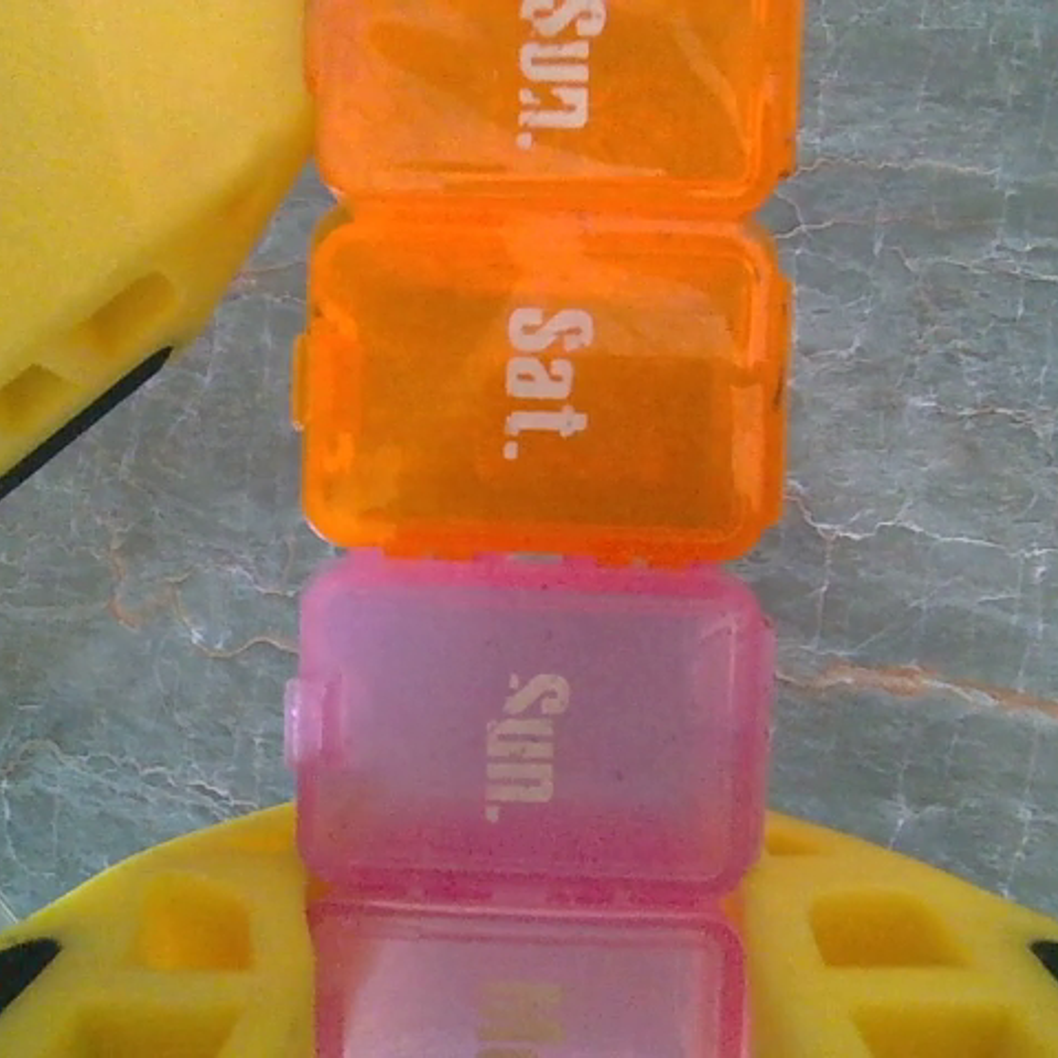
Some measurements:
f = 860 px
The true width of the pill box at [558, 384] is 27 millimeters.
In the real world, the longest dimension of the pill box at [558, 384] is about 42 millimeters.
